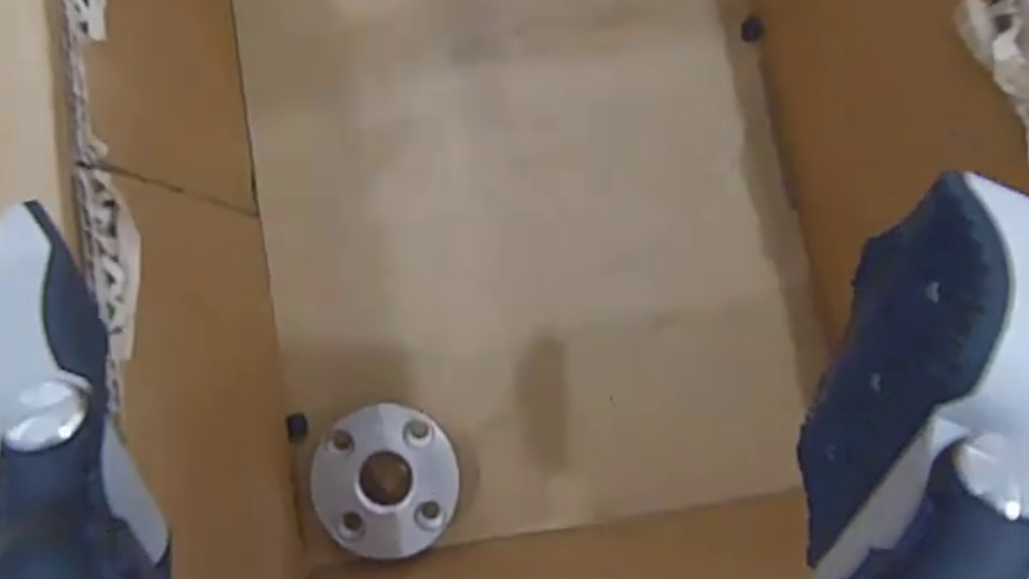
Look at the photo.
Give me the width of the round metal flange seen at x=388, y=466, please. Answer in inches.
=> Around 2.2 inches across.
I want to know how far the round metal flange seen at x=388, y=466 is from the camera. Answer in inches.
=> 12.3 inches, roughly.
